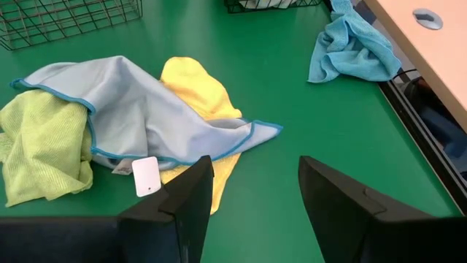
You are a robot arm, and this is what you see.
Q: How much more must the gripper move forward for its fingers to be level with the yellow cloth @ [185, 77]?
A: 31.3 cm
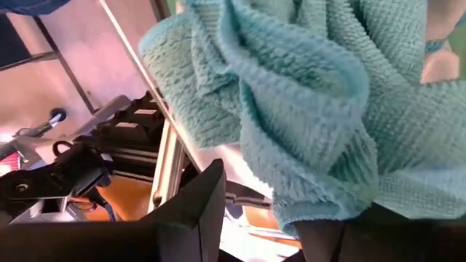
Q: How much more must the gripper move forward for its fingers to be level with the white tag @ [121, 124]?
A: 27.8 cm
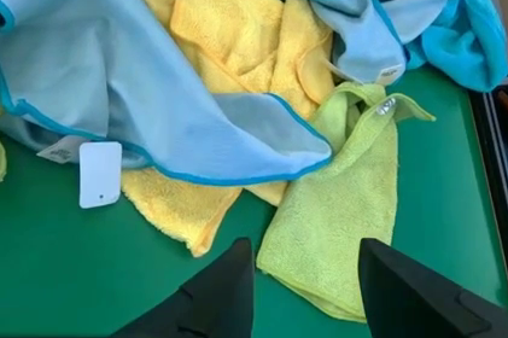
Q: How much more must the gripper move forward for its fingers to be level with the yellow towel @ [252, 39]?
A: 31.1 cm
